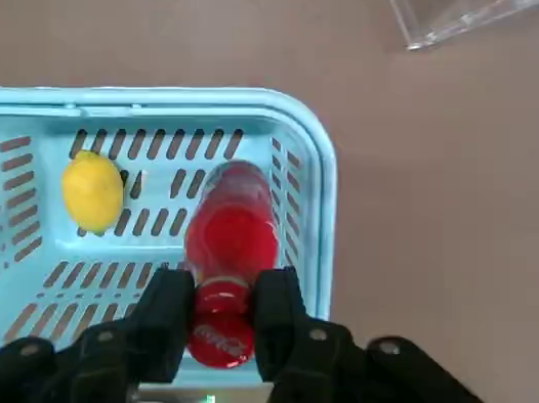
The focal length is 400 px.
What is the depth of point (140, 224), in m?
0.468
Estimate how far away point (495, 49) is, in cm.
43.9
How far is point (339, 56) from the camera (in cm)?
43.5
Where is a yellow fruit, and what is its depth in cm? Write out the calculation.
Location: (92, 189)
Endpoints: (82, 229), (102, 156)
Apparent size = √((102 − 82)² + (229 − 156)²) = 76 px
Physical size ≈ 7.9 cm
Depth = focal length × physical size ÷ apparent size = 400 × 7.9 ÷ 76 = 41.6 cm
